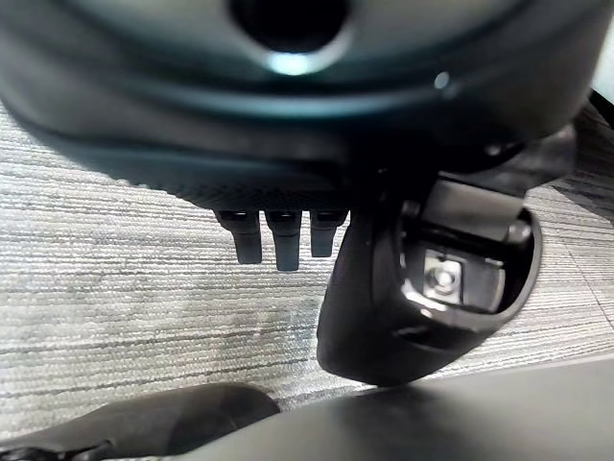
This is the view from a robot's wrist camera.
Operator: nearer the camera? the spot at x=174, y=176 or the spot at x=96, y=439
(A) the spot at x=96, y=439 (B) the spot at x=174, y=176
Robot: B
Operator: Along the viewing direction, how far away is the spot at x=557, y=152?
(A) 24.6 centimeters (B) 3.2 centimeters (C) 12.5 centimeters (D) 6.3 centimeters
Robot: D
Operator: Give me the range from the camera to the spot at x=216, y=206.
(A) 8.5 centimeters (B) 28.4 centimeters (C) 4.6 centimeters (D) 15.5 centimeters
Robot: A
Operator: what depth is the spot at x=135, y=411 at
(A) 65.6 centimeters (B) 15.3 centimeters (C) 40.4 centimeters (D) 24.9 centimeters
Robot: B
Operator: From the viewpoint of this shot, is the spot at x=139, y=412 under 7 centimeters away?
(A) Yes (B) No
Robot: B
